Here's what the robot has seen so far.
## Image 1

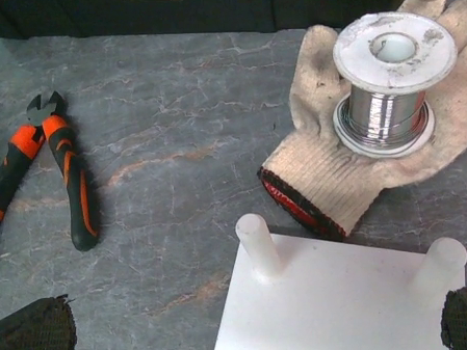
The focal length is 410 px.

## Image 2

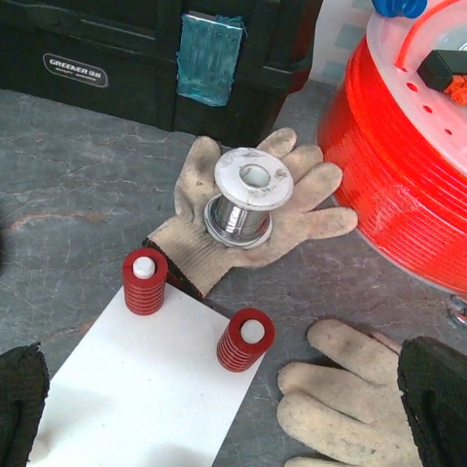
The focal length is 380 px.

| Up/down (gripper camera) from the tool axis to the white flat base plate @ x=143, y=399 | down |
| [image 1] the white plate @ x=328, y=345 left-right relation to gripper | right |
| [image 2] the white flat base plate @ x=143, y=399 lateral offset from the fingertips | left: 4.7cm |
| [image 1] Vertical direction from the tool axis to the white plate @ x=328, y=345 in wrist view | down |
